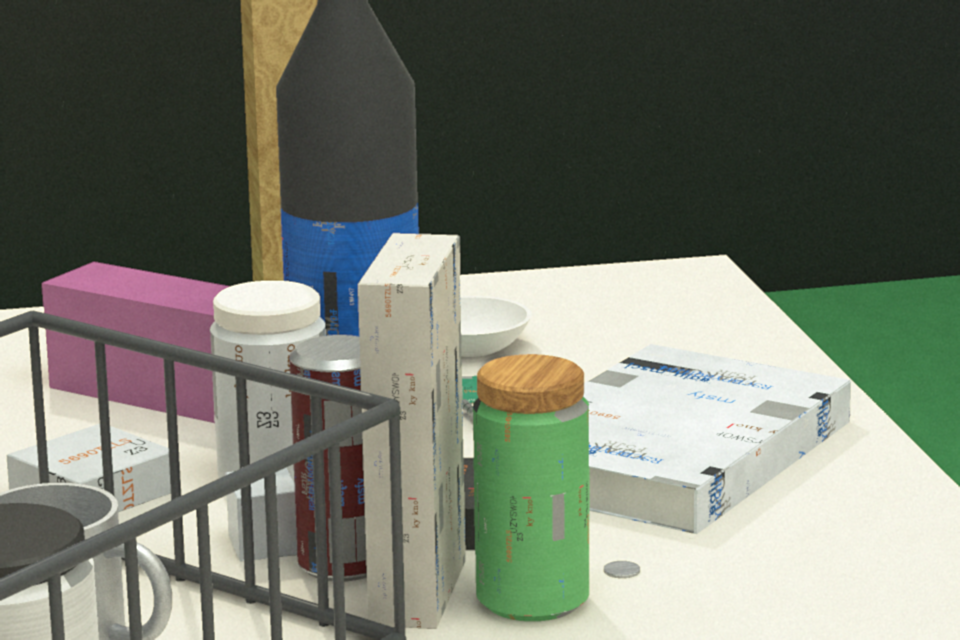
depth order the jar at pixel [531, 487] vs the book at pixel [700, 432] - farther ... the book
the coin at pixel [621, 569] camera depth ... 1.53 m
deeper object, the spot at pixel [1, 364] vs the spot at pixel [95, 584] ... the spot at pixel [1, 364]
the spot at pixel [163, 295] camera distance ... 1.79 m
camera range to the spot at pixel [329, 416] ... 1.49 m
